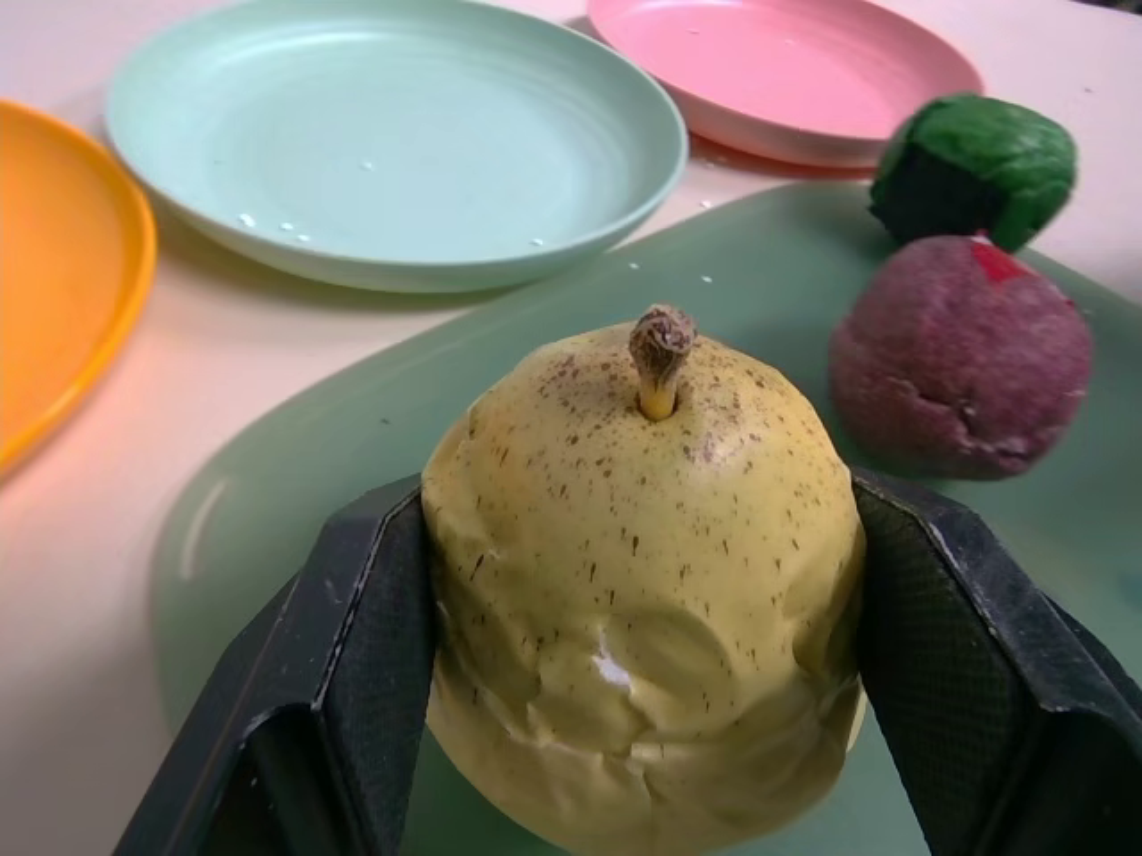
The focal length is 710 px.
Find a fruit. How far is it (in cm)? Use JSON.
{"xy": [648, 535], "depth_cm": 7.3}
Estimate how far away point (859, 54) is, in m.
0.38
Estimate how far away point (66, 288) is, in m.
0.18
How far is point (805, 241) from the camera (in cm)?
25.4
